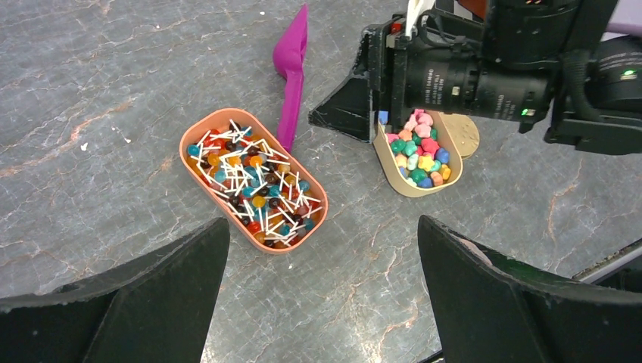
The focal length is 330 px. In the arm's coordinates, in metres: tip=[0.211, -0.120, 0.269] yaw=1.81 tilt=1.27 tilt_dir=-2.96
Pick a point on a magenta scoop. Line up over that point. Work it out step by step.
Magenta scoop: pixel (288, 54)
Spot straight below the gripper: (279, 278)
Gap right in the picture: about -0.006 m (as if seen from straight overhead; perspective puts the point's pixel right of the landing spot)
Gap up in the picture: about 0.288 m
Picture right, in the arm's axes = (cos(yaw), sin(yaw)) = (cos(1.81), sin(1.81)) = (-0.237, 0.972)
Picture up, in the arm's axes = (-sin(yaw), cos(yaw)) = (-0.972, -0.237)
Move = gap right * picture right + gap up * picture up = -0.006 * (-0.237, 0.972) + 0.288 * (-0.972, -0.237) = (-0.279, -0.074) m
Target = tip + move = (0.211, -0.120) + (-0.279, -0.074) = (-0.068, -0.194) m
Distance to move = sqrt((-0.279)^2 + (-0.074)^2) = 0.289 m
Lined up before the move (within 0.02 m)? 0.289 >= 0.02, so no
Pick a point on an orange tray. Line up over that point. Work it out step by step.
Orange tray: pixel (217, 121)
Spot straight below the gripper: (279, 278)
Gap right in the picture: about -0.089 m
Gap up in the picture: about 0.186 m
Picture right, in the arm's axes = (cos(yaw), sin(yaw)) = (cos(1.81), sin(1.81)) = (-0.237, 0.972)
Picture up, in the arm's axes = (-sin(yaw), cos(yaw)) = (-0.972, -0.237)
Move = gap right * picture right + gap up * picture up = -0.089 * (-0.237, 0.972) + 0.186 * (-0.972, -0.237) = (-0.160, -0.131) m
Target = tip + move = (0.211, -0.120) + (-0.160, -0.131) = (0.051, -0.251) m
Distance to move = sqrt((-0.160)^2 + (-0.131)^2) = 0.207 m
Lined up before the move (within 0.02 m)? 0.207 >= 0.02, so no
